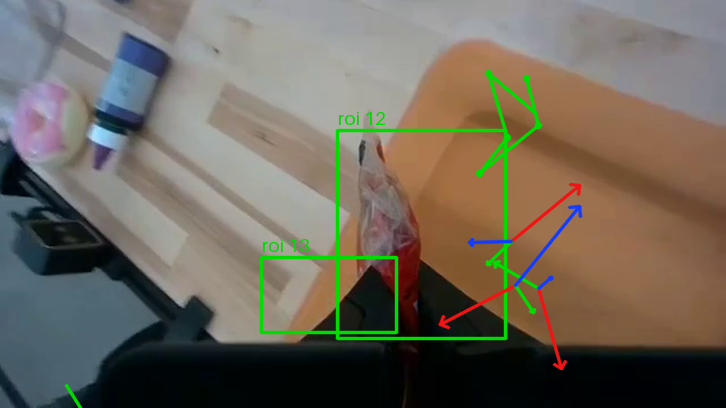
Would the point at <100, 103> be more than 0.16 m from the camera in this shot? Yep.
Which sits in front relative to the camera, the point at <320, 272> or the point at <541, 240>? Should be the point at <541, 240>.
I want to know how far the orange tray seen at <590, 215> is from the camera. About 0.200 m.
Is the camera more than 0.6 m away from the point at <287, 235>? Nope.
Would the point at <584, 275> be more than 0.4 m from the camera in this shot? Nope.
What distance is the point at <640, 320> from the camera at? 0.186 m, roughly.
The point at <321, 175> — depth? Depth: 0.265 m.
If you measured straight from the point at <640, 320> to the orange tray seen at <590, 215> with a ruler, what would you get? Just about 0.057 m.
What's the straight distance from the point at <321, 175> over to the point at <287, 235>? About 0.051 m.
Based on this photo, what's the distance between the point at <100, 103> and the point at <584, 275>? My estimate is 0.376 m.
